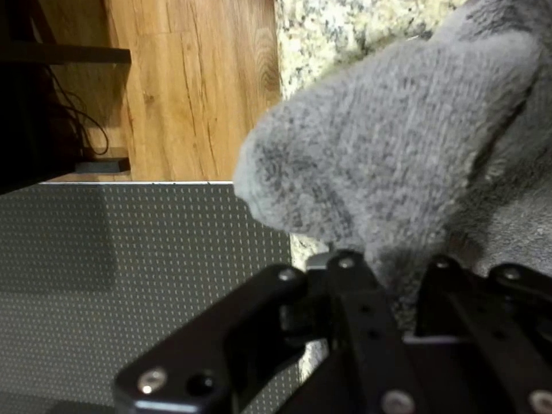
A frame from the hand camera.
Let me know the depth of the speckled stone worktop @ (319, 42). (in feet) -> 0.9 feet
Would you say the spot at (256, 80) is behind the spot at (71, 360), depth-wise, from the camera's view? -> Nope
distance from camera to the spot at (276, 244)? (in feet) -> 4.3 feet
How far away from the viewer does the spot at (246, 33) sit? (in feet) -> 3.8 feet
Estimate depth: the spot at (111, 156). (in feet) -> 4.6 feet
